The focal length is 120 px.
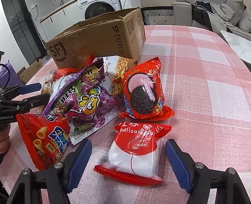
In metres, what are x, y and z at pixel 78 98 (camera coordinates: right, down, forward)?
(-0.050, -0.004, 0.122)

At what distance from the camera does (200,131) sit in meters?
0.122

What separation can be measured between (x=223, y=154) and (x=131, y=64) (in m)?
0.177

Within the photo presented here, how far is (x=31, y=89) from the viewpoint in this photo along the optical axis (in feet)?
0.705

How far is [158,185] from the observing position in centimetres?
9.5

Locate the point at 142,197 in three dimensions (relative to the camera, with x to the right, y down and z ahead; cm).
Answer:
(1.6, 9.0, 9.0)

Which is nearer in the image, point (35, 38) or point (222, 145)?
point (222, 145)

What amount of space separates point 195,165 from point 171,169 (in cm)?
4.5

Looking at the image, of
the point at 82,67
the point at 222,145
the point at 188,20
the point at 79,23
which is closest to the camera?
the point at 222,145

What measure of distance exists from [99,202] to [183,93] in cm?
17.8

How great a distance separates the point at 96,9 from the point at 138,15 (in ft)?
5.660

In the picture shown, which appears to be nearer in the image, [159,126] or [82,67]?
[159,126]

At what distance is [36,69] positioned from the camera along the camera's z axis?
1205mm

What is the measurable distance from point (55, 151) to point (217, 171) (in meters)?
0.163

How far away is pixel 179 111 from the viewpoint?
14.9cm

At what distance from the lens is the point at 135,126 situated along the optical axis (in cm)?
11.8

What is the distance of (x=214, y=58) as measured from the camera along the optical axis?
0.721 ft

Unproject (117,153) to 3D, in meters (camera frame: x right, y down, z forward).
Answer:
(-0.007, 0.047, 0.106)

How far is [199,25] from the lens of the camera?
3.057ft

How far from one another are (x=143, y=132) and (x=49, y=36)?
2977mm

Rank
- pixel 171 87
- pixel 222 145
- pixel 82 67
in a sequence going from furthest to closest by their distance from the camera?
1. pixel 82 67
2. pixel 171 87
3. pixel 222 145

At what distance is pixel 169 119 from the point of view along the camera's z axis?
0.472 ft

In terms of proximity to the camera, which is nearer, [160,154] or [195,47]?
[160,154]
